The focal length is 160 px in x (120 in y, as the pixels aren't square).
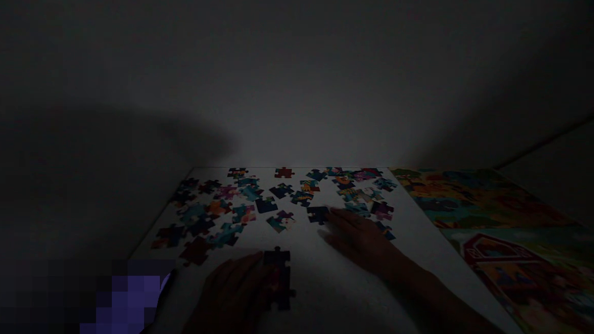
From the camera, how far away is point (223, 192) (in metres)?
0.378

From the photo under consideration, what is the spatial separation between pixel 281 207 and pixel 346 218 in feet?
0.449

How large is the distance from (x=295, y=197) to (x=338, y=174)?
161 mm

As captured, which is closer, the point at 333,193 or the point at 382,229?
the point at 382,229

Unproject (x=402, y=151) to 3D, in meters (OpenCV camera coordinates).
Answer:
(0.311, -0.061, 0.490)

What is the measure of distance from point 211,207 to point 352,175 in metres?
0.377

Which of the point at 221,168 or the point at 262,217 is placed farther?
the point at 221,168

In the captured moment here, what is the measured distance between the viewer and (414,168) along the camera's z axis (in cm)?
49.1

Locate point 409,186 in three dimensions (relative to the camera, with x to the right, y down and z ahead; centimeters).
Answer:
(29.6, 7.0, 43.2)

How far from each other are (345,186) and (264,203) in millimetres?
213

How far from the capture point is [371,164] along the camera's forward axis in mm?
489

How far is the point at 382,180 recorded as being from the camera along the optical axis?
0.444 metres

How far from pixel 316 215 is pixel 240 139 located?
1.102 feet

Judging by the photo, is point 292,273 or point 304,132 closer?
point 292,273

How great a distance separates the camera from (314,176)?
44.4 centimetres

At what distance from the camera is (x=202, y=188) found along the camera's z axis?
0.387m

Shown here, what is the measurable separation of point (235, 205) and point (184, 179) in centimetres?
18.3

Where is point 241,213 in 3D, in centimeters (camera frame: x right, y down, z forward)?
(-12.1, 13.5, 33.2)

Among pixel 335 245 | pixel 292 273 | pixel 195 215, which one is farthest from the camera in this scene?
pixel 195 215

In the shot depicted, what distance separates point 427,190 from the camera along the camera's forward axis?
425 millimetres

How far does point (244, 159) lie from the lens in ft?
1.500

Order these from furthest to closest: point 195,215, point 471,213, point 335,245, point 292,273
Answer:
point 471,213
point 195,215
point 335,245
point 292,273

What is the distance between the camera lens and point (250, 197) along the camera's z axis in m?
0.372
